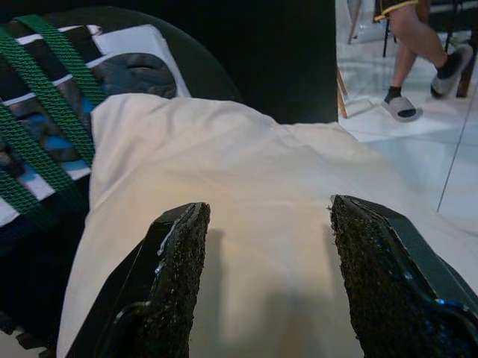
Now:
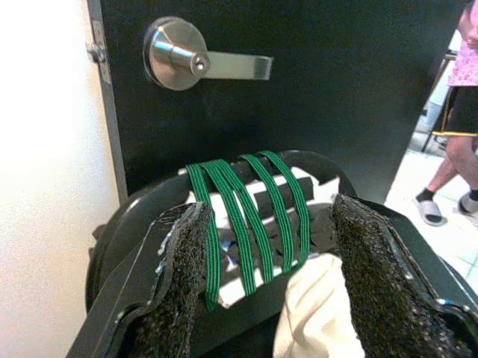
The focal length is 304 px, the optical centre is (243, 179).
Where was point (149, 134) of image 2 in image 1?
out of view
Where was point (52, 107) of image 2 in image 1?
out of view
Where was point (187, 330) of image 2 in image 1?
on the gripper
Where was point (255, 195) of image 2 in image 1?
out of view
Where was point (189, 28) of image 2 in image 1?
out of view
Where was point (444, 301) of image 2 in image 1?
on the gripper
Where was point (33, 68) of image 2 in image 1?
out of view
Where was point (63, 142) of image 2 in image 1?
out of view
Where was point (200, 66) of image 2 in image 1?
out of view
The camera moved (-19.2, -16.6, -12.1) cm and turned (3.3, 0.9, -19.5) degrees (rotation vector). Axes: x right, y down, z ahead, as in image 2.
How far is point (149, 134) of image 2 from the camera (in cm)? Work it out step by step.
Match in image 1: out of view, so can't triangulate
Depth: about 33.8 cm
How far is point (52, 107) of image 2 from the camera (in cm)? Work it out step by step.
Match in image 1: out of view, so can't triangulate
Depth: about 37.2 cm
